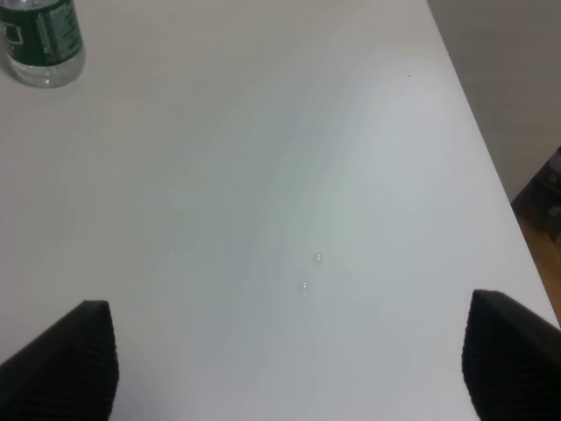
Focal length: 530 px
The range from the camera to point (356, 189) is 41.9 cm.
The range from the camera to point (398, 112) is 48.0 cm.
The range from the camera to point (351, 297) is 35.9 cm.
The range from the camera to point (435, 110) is 48.9 cm.
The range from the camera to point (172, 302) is 33.9 cm.
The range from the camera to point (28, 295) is 32.8 cm.
